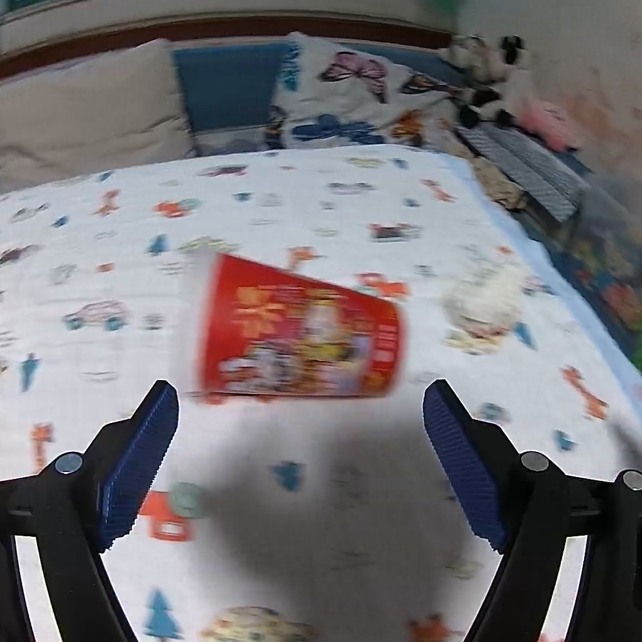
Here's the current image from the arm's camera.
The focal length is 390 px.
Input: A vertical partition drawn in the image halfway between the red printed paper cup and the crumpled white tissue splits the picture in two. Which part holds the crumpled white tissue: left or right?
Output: right
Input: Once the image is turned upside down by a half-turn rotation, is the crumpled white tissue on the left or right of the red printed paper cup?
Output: left
